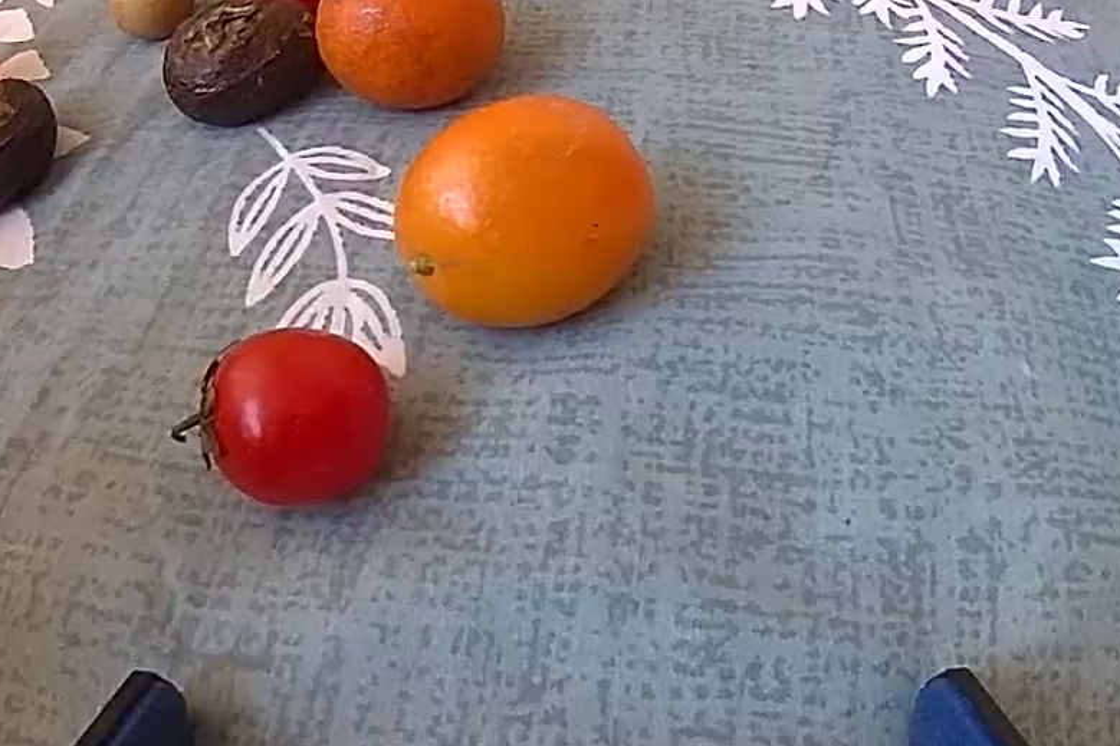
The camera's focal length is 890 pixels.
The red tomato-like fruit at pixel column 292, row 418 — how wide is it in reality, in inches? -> 1.1
